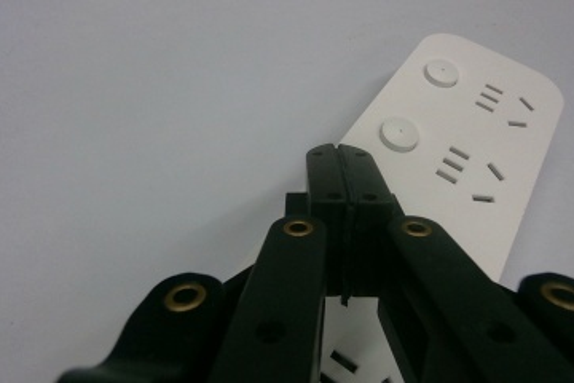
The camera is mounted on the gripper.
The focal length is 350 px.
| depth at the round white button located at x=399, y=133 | 13 centimeters |
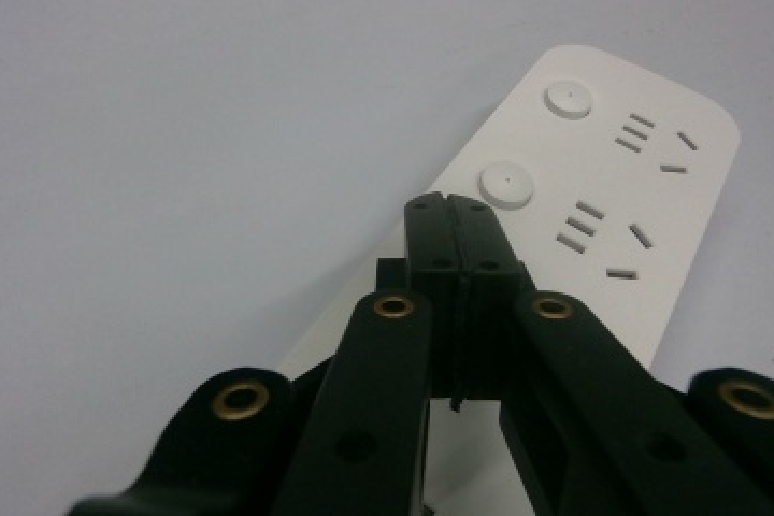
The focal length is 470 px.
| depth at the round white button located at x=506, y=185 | 13 centimeters |
